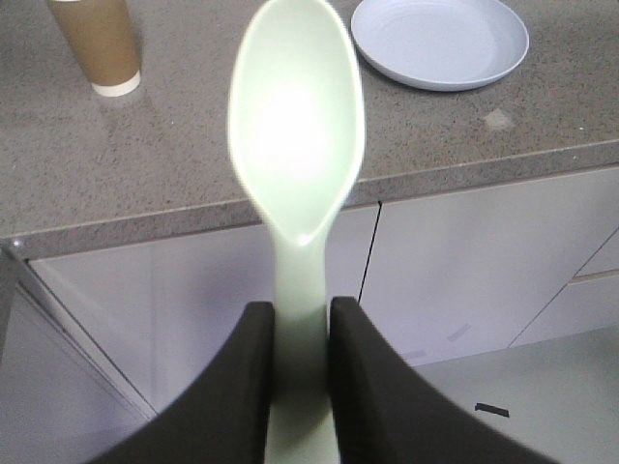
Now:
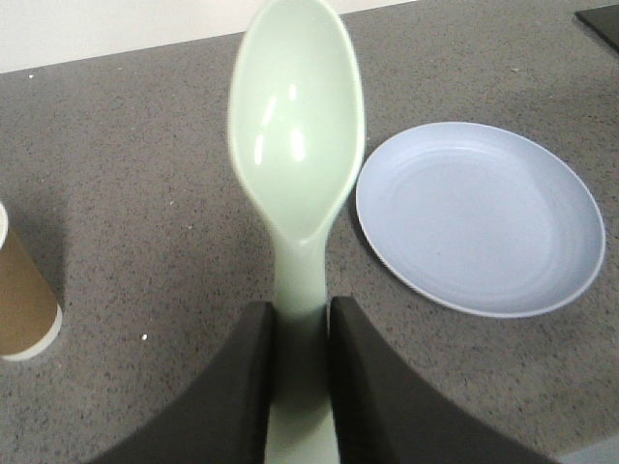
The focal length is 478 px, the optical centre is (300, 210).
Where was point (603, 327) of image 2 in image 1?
[516, 107]
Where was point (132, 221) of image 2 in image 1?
[188, 34]
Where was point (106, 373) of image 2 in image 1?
[170, 106]
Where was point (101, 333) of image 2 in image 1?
[166, 87]
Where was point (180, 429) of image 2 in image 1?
on the gripper
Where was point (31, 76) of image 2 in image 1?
out of view
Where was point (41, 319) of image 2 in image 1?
[130, 63]
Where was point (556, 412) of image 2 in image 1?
[470, 145]
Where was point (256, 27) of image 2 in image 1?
moved
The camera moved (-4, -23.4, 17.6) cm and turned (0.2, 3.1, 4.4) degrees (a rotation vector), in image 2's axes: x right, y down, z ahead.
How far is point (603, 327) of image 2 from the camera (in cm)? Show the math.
Match in image 1: (516, 107)
Lens distortion: small
With the camera's turn undone = (516, 107) rotated by (-0.2, -3.1, -4.4) degrees = (477, 96)
Disparity in y = 96 - 327 = -231 px
Pixels from centre = 96 - 210 = -114 px
Depth = (focal length * move down - pixels from centre * move ahead) / disparity = (478 * (-23.4) - (-114) * 17.6) / (-231) = (-11185.2 - (-2006.4)) / (-231) = -9178.8 / (-231) = 39.7 cm
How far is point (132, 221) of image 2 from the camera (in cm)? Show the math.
Match in image 1: (188, 34)
Lens distortion: small
With the camera's turn undone = (188, 34) rotated by (-0.2, -3.1, -4.4) degrees = (147, 43)
Disparity in y = 43 - 221 = -178 px
Pixels from centre = 43 - 210 = -167 px
Depth = (focal length * move down - pixels from centre * move ahead) / disparity = (478 * (-23.4) - (-167) * 17.6) / (-178) = (-11185.2 - (-2939.2)) / (-178) = -8246 / (-178) = 46.3 cm
